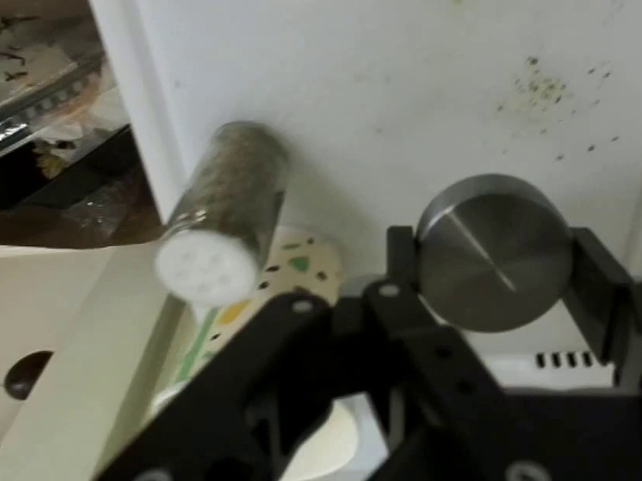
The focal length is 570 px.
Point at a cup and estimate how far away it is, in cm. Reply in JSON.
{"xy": [301, 264], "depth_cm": 29.6}
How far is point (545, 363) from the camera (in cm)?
39.3
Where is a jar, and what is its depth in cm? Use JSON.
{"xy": [231, 191], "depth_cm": 23.4}
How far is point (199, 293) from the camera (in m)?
0.227
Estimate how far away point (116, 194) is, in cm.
52.0
